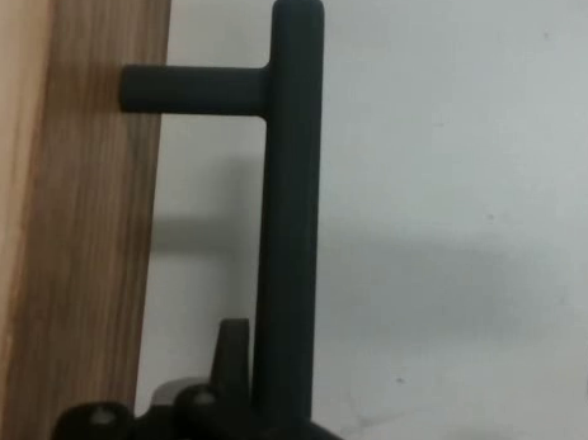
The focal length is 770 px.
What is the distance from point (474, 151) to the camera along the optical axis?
27.8 centimetres

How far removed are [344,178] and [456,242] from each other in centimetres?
4.6

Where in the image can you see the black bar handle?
[290,206]

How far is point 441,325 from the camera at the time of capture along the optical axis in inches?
10.41

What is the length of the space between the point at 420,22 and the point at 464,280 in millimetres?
100

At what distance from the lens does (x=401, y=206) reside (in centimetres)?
27.5

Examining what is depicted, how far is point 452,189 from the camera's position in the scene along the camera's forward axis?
27.5 cm

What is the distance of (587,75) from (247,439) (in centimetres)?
22.0

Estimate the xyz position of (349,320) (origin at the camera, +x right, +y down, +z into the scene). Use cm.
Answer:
(1.9, 3.5, 26.6)

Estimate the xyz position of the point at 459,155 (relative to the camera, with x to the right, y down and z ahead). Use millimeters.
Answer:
(60, -23, 278)

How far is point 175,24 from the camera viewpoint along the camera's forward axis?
0.294 metres

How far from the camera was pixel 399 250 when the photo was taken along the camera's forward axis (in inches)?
10.67

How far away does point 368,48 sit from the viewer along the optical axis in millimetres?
289

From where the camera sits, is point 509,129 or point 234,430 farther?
point 509,129

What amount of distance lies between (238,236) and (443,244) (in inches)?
2.87

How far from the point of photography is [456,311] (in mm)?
265

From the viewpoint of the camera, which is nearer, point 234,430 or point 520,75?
point 234,430
